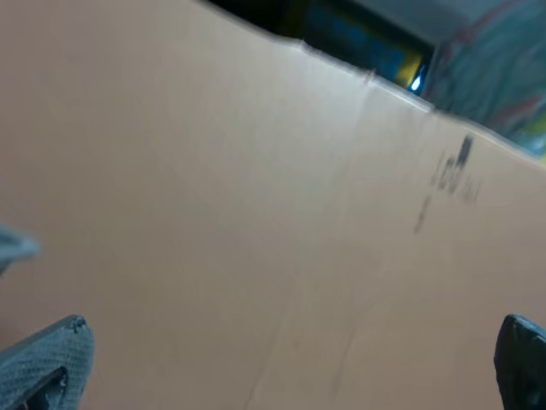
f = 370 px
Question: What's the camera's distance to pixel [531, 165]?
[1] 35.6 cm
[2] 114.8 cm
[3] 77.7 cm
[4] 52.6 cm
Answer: 3

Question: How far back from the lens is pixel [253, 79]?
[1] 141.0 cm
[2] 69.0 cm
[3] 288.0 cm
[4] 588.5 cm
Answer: 2

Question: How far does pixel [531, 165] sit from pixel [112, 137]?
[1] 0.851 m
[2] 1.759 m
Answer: 1

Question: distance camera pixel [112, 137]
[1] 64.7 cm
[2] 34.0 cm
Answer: 1

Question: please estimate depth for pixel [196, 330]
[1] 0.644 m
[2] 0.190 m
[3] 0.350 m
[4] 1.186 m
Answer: 1

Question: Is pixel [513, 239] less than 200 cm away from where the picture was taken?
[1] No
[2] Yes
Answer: 2

